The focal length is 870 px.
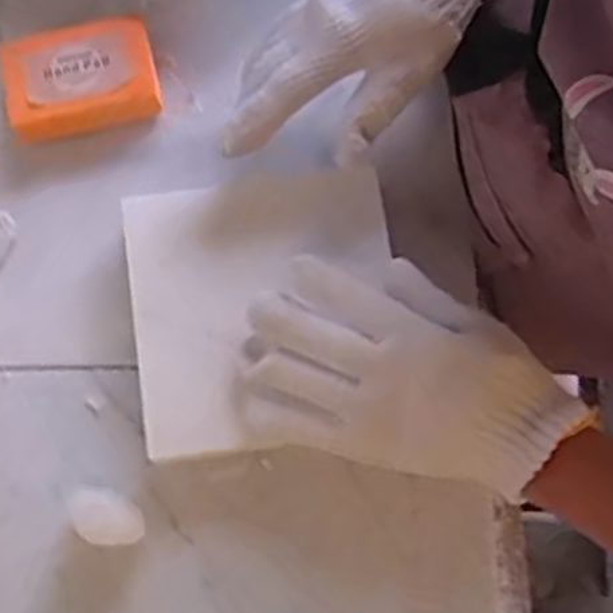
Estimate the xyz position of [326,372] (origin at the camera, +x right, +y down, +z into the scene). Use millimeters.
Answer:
(10, 35, 465)

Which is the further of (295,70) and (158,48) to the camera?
(158,48)

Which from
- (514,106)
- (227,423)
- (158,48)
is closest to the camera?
(514,106)

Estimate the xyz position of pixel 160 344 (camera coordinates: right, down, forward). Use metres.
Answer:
(-0.083, 0.021, 0.492)

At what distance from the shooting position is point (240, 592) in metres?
0.516

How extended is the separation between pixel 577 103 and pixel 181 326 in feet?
0.862

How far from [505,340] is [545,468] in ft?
0.222

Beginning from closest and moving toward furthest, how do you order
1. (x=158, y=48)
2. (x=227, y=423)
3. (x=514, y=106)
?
(x=514, y=106) → (x=227, y=423) → (x=158, y=48)

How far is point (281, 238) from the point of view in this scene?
1.636 feet

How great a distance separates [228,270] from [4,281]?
14.7 centimetres

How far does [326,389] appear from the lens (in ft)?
1.522

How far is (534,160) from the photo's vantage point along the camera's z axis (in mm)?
443

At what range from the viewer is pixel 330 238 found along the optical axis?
500 mm

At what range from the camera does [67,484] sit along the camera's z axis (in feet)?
1.709

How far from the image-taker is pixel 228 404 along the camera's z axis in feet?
1.615

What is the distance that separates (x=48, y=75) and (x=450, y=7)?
0.247 meters

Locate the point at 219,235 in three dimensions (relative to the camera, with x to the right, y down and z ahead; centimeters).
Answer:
(-5.0, -4.1, 50.0)

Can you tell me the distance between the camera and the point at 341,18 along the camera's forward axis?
0.453 m

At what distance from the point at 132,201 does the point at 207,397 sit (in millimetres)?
123

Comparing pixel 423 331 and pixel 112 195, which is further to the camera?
pixel 112 195

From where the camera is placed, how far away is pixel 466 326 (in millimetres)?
464

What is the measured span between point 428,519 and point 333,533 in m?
0.058
